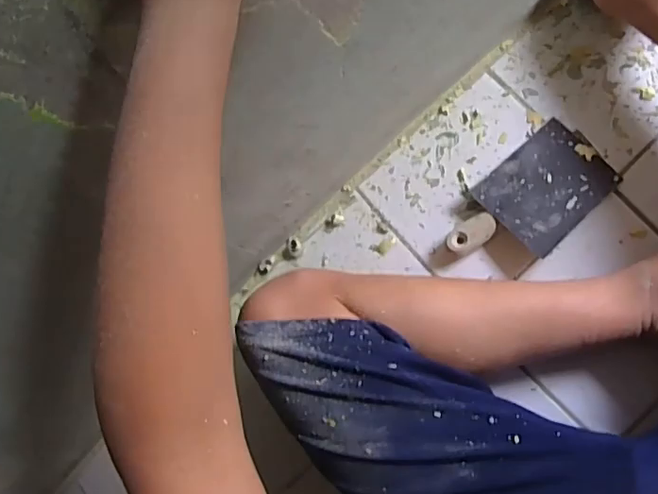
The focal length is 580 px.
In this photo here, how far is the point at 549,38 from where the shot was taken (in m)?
0.640

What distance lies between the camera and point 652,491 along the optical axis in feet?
1.303

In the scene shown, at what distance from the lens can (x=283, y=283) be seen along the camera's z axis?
0.595 meters

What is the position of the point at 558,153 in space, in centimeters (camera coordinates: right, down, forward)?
(25.9, -10.5, 61.6)

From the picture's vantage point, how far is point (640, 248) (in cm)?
56.7

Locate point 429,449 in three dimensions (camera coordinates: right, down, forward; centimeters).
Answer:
(8.1, 18.3, 49.9)

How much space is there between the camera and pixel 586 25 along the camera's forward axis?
626 millimetres

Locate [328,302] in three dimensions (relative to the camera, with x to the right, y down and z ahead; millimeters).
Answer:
(-2, 53, 562)

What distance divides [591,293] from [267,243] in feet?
1.218

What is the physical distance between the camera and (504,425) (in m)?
0.501

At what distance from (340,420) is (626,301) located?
0.303 m

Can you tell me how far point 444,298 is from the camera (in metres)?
0.552

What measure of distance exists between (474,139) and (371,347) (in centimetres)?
28.3

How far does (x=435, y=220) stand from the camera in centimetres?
66.1

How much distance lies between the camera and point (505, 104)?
649 millimetres
